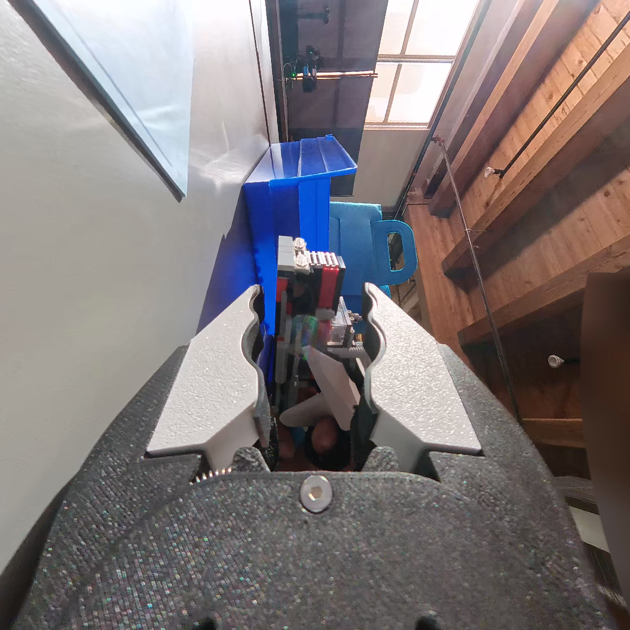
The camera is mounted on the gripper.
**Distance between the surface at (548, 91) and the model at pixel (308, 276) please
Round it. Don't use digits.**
four hundred twenty-seven centimetres

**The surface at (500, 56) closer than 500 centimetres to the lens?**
yes

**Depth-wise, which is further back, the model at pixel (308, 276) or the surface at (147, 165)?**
the model at pixel (308, 276)

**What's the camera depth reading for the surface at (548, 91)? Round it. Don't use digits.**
two hundred seventy-seven centimetres

